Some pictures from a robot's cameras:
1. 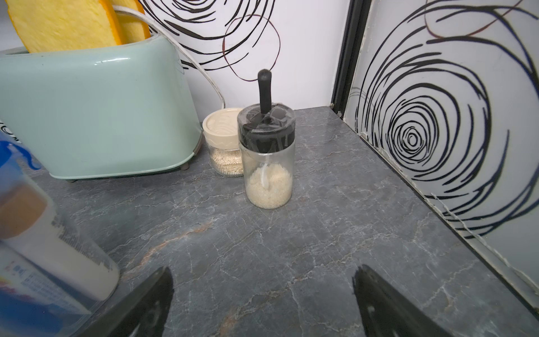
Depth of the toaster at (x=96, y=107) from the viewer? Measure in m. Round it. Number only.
0.22
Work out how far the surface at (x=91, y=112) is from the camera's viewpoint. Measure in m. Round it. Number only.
0.22
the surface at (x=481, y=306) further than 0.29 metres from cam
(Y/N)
N.
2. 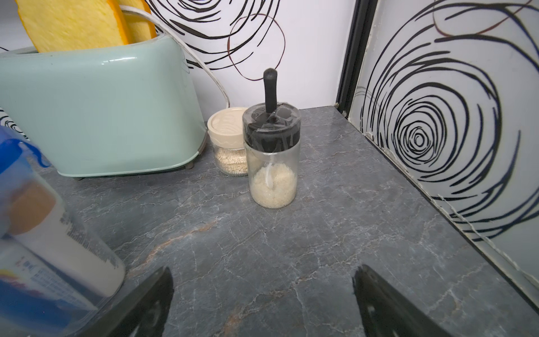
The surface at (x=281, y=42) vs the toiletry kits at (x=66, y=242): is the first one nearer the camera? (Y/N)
N.
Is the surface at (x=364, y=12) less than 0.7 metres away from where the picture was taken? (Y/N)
Y.
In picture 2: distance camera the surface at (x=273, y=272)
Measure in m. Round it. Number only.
0.19
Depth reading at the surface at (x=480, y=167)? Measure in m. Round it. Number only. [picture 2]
0.23
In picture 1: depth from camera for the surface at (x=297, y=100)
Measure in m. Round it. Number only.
0.48
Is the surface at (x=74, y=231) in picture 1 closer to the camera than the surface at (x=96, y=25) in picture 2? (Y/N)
Y.
